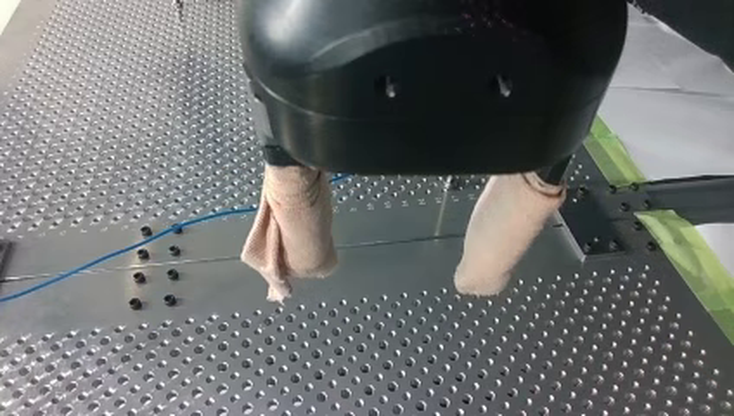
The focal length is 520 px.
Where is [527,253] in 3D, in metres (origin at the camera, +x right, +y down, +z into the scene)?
(0.163, 0.031, 0.558)

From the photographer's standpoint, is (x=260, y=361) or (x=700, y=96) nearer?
(x=260, y=361)

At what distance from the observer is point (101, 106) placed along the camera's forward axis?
0.690 metres

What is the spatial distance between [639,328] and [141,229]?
1.662ft

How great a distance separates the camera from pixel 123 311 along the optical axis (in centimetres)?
48.4

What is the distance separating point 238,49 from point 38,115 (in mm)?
288

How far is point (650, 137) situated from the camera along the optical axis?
0.712 m

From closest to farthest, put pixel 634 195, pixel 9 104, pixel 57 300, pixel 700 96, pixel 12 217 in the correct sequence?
pixel 57 300
pixel 12 217
pixel 634 195
pixel 9 104
pixel 700 96

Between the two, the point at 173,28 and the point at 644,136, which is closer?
the point at 644,136

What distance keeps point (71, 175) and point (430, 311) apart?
431mm

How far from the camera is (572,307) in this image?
1.684 feet

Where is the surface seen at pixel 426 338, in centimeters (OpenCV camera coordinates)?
(4.9, 10.4, 48.0)

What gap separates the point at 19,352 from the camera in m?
0.450

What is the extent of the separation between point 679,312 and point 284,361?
1.253 feet

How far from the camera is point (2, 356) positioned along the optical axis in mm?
446

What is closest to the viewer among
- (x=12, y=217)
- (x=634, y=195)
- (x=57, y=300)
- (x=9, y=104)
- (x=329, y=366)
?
(x=329, y=366)

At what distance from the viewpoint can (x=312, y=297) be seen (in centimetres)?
50.5

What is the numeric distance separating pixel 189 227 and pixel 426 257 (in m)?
0.252

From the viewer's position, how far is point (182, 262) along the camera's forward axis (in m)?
0.524

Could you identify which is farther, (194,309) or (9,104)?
(9,104)

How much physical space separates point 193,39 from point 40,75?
0.713 feet

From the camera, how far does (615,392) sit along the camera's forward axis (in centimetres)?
45.5

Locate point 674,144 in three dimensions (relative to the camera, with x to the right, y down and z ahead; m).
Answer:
(0.403, -0.106, 0.706)
